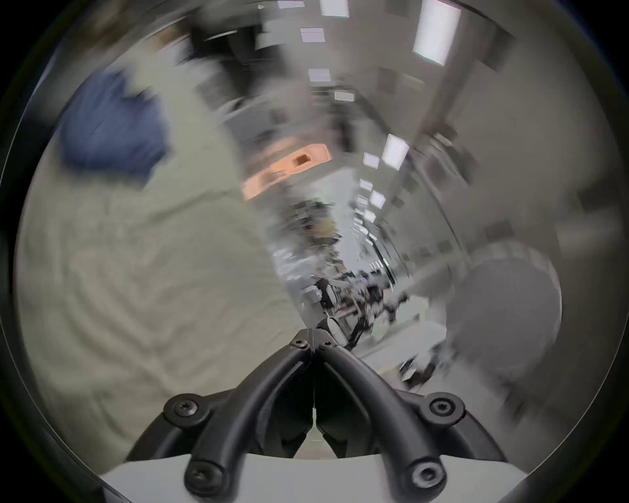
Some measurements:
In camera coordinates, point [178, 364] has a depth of 275 millimetres.
